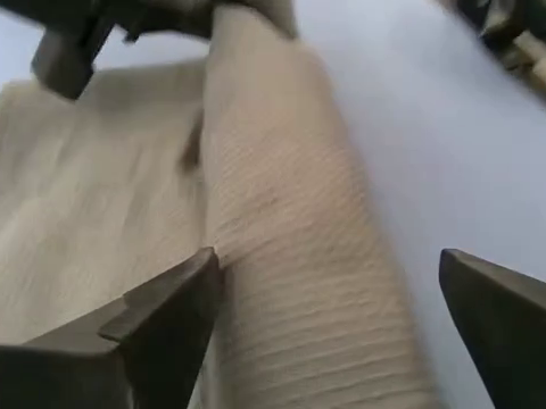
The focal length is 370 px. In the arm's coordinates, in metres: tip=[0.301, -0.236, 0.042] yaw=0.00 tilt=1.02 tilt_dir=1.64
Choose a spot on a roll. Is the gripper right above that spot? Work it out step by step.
Roll: pixel (294, 261)
Spot straight below the gripper: (330, 274)
Error right in the image ~ -0.011 m
Error up in the image ~ 0.004 m
Image right, in the arm's axes = (cos(yaw), sin(yaw)) = (cos(0.00), sin(0.00)) = (1.000, 0.000)
Image up, in the arm's axes = (-sin(yaw), cos(yaw)) = (0.000, 1.000)
Move = error right * image right + error up * image up = -0.011 * (1.000, 0.000) + 0.004 * (0.000, 1.000) = (-0.011, 0.004) m
Target = tip + move = (0.301, -0.236) + (-0.011, 0.004) = (0.290, -0.232) m
Distance to move = sqrt((-0.011)**2 + 0.004**2) = 0.012 m
Lined up (within 0.02 m)? 0.012 < 0.02, so yes
